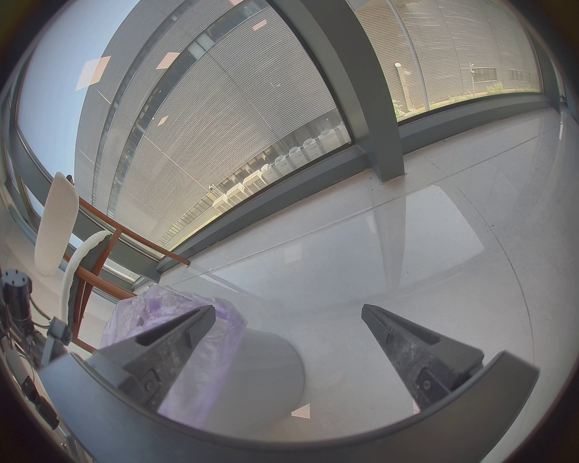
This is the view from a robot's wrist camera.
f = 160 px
- Find which of the point at (370,140) and the point at (173,250) lies farther from the camera.
- The point at (173,250), I'd say.
- Is distance camera to the point at (418,138) smaller than 0.7 metres? (Y/N)
- Y
- For this image, determine the depth of the point at (365,245).
- The camera is 0.293 metres from the point at (365,245).
- The point at (213,199) vs the point at (387,175), which is nearer the lens?
- The point at (387,175) is closest.
- What's the range from the camera to the point at (388,156)?
- About 0.276 metres from the camera.
- The point at (387,175) to the point at (418,138), how far?
- Close to 0.161 metres.
